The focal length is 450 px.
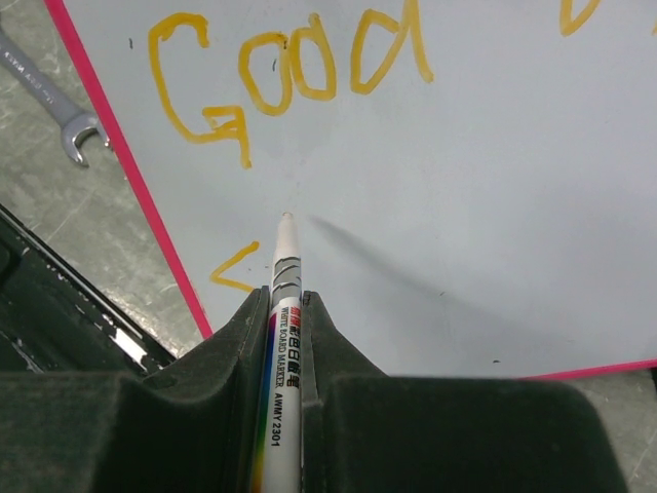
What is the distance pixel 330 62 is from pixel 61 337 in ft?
0.97

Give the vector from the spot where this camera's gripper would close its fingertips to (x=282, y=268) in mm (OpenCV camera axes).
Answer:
(-1, -11, -4)

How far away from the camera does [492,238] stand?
0.719 ft

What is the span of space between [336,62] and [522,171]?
95 mm

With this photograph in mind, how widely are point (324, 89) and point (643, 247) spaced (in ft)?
0.58

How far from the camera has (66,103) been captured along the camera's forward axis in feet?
1.19

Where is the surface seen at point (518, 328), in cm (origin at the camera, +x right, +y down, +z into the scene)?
(10.7, 4.6, 25.7)

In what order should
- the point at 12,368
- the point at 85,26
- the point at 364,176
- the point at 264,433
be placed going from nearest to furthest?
1. the point at 264,433
2. the point at 85,26
3. the point at 364,176
4. the point at 12,368

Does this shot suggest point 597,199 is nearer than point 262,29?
No

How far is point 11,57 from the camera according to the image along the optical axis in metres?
0.37

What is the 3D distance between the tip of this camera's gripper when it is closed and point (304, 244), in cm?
6.9

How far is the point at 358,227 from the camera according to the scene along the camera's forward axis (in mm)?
211

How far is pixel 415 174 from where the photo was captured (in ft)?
0.64

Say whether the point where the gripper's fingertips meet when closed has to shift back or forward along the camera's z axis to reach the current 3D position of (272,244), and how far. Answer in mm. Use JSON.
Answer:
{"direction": "forward", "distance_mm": 66}

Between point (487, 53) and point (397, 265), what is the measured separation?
4.04 inches

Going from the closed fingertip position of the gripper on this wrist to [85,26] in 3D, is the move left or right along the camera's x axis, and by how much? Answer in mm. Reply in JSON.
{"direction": "left", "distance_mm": 71}

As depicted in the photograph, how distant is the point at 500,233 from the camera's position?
21.8cm

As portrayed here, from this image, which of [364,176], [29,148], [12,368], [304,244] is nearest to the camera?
[364,176]

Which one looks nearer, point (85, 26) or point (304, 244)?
point (85, 26)

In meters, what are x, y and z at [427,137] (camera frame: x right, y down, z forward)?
(0.041, -0.045, 0.186)

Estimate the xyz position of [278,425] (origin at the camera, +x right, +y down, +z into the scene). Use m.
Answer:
(-0.010, 0.036, 0.090)

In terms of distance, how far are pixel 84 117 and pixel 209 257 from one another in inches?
9.02

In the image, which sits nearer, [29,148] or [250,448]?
[250,448]

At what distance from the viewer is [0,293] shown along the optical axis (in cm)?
33.9

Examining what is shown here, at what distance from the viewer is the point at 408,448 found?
0.03m

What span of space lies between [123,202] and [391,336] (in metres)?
0.24

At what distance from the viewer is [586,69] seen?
175 millimetres
